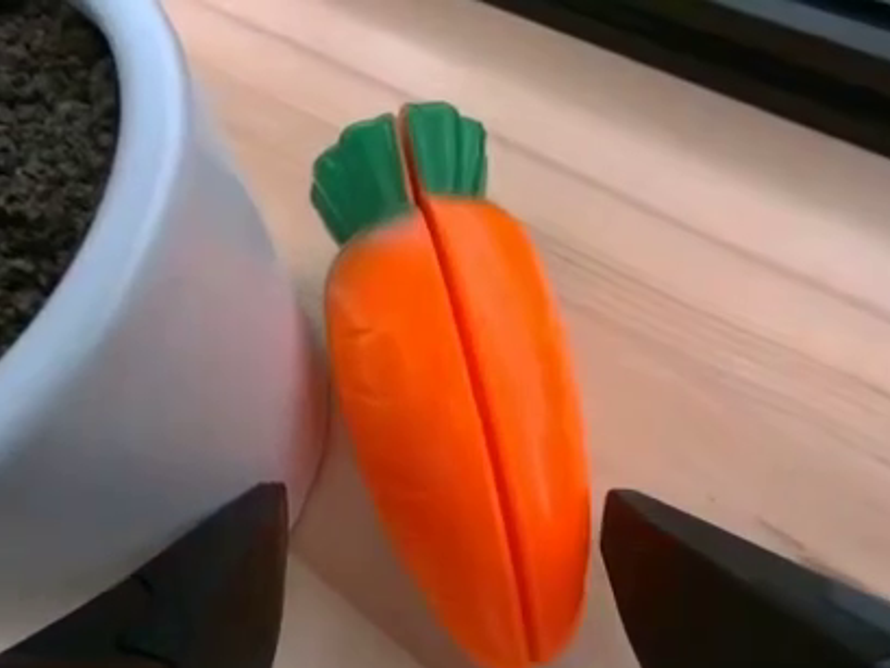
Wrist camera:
**What's the distance to the white pot from the camera position?**
Approximately 2.8 in.

**Looking at the long orange carrot, how wide is it?**
Approximately 1.3 in.

**Check the length of the long orange carrot.**
Approximately 3.3 in.

**what is distance of the long orange carrot to the camera**
Approximately 3.8 in.

